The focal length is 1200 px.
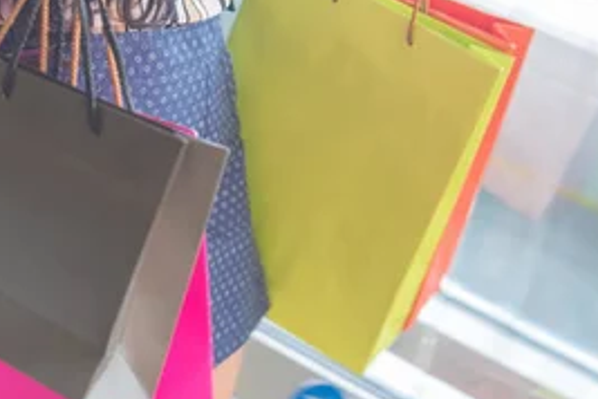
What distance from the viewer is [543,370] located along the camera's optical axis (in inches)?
72.6

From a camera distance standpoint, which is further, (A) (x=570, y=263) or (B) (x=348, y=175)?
(A) (x=570, y=263)

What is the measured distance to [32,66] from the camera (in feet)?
3.85

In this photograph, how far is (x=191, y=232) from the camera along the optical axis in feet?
3.38

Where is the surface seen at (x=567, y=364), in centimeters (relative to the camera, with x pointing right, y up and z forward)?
(40, -25, 183)

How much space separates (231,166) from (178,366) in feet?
0.90

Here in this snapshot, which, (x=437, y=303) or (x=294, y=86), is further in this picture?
(x=437, y=303)

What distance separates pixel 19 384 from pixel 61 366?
258 millimetres

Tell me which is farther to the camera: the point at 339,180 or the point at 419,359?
the point at 419,359

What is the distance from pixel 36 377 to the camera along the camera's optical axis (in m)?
1.07

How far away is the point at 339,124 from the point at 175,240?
1.09ft

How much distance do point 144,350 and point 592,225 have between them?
2.91 feet

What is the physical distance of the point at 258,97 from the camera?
1.37 metres

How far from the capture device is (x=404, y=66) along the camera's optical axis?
48.5 inches

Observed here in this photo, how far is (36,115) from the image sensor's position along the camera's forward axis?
106 cm

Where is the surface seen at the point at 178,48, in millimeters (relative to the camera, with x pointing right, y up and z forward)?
(-125, 156, 1232)

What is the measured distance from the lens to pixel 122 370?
106cm

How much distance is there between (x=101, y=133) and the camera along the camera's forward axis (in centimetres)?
102

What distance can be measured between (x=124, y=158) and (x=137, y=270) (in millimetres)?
97

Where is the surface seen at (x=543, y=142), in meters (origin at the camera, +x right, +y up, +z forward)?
(0.35, 0.08, 1.74)

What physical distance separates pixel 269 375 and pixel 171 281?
924 mm
